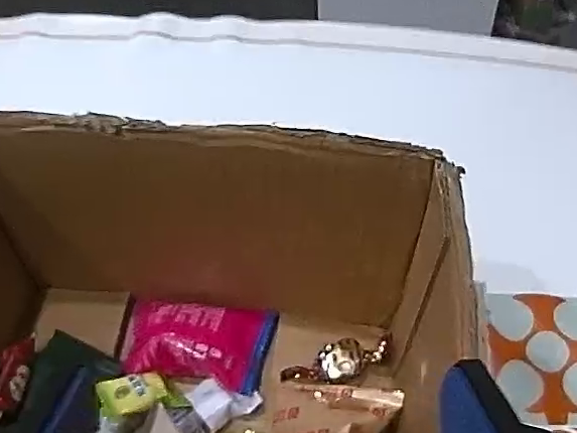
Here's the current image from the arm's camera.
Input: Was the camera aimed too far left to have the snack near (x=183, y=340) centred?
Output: no
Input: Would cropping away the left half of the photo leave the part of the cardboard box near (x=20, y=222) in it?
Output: no
